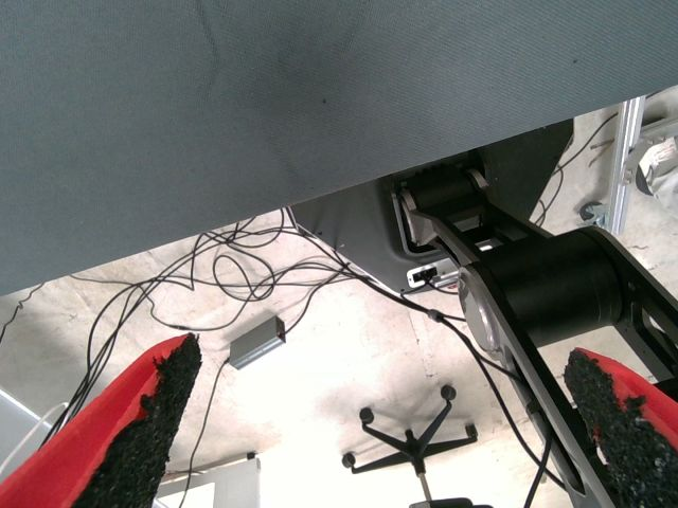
The small grey box @ column 262, row 339 has a width of 9 centimeters.
Tip to tip, the small grey box @ column 262, row 339 measures about 23 centimeters.
From where the picture was taken, the small grey box @ column 262, row 339 is about 142 centimeters away.
